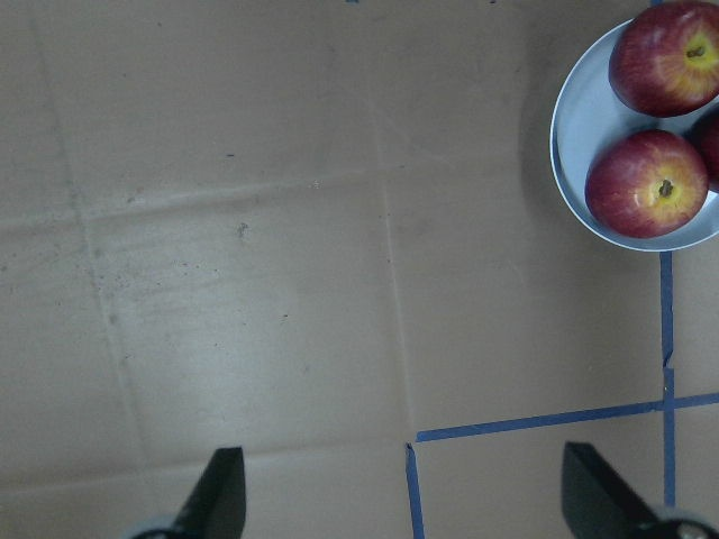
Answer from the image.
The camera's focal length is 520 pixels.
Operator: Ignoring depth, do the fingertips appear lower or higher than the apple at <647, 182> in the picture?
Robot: In the picture, the fingertips appear lower than the apple at <647, 182>.
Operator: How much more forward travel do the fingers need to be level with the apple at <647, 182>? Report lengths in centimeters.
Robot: It's 22 cm.
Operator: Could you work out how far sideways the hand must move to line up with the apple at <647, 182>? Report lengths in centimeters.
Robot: That's 19 cm to the right.
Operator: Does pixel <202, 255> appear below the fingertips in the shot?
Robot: No.
